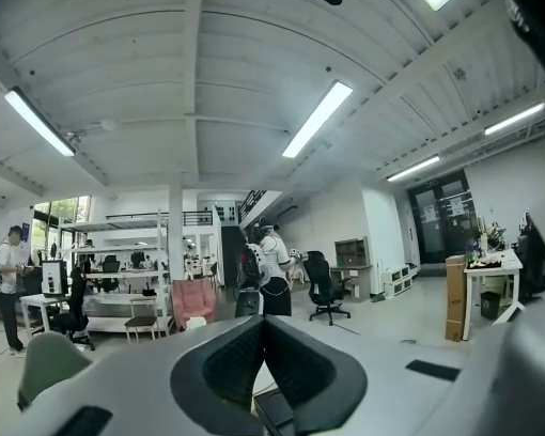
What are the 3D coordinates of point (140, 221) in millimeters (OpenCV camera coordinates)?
(-2098, 16, 2133)

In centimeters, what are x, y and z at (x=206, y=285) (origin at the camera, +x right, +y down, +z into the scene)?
(-112.3, 115.3, 248.1)

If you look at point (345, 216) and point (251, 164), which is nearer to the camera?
point (251, 164)

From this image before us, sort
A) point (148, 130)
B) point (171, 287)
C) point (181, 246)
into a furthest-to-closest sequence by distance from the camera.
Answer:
point (181, 246), point (171, 287), point (148, 130)

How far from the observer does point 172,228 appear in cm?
259.3

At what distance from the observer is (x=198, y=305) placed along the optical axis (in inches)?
87.00

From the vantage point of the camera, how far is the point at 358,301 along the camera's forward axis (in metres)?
2.92

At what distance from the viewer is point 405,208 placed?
4.36 metres

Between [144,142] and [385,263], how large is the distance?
515.7 cm

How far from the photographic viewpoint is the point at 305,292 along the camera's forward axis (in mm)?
4115

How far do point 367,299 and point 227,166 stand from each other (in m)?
3.97

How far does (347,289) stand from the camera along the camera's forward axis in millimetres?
3393

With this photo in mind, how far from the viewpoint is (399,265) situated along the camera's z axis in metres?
3.43

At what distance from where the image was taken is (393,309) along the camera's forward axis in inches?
87.33

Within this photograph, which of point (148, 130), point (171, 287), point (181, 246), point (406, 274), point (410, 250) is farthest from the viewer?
point (410, 250)

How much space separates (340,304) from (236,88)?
11.925 ft

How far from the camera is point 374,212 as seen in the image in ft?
11.38

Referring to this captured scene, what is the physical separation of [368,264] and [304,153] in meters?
2.69

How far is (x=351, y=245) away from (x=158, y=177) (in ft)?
14.45

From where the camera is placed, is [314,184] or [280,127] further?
[314,184]

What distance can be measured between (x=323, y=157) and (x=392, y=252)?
112.34 inches

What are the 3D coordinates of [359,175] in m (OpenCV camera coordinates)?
(2.027, -1.010, 3.544)

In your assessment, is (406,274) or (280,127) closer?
(280,127)
